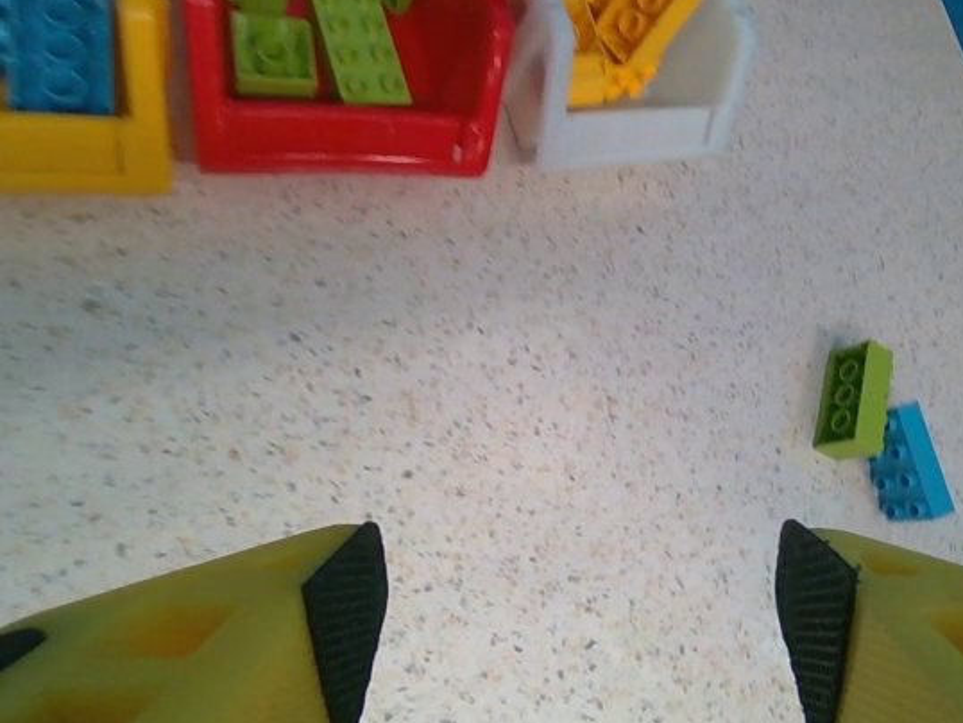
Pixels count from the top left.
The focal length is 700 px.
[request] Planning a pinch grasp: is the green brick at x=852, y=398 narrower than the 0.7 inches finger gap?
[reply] no
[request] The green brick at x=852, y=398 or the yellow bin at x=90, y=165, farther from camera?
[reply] the green brick
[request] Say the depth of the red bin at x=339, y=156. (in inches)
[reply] around 11.3 inches
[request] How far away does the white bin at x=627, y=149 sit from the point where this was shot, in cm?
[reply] around 35.6 centimetres
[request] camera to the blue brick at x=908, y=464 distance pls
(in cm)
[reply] around 38.6 centimetres
